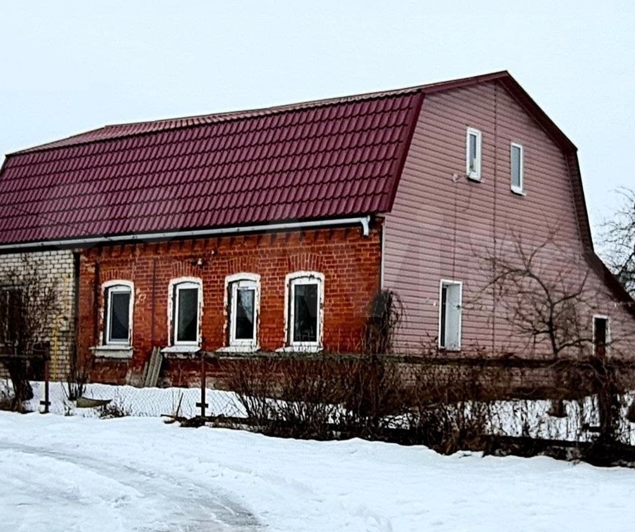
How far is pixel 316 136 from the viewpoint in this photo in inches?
948

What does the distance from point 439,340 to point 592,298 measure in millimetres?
3996

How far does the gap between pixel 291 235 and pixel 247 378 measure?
7.24 m

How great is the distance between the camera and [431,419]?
1462 cm

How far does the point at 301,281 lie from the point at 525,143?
23.7 ft

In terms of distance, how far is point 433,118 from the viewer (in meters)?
23.9

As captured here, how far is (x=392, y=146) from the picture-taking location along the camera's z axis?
2247 cm

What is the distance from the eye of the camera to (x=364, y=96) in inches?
979

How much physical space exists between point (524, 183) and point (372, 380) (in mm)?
13004

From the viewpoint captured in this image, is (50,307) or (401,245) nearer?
(401,245)

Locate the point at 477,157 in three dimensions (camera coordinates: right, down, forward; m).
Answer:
(3.60, -2.44, 25.68)

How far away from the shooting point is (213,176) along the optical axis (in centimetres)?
2524

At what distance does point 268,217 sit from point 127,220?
418 centimetres

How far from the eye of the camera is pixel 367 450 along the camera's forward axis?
14.6m

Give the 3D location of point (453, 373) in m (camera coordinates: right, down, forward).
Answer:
(1.70, 1.34, 14.26)

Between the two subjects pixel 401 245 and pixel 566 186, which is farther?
pixel 566 186

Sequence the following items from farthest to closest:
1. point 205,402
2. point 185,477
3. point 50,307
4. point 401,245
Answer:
point 50,307 → point 401,245 → point 205,402 → point 185,477

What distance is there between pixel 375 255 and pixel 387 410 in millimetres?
7290

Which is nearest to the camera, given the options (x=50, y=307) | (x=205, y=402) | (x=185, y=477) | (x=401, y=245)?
(x=185, y=477)

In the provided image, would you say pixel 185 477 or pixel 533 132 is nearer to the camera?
pixel 185 477

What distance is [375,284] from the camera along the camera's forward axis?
22214mm

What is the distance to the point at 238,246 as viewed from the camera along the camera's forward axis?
24.5 meters

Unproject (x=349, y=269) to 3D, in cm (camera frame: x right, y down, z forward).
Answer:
(64, 8, 2265)
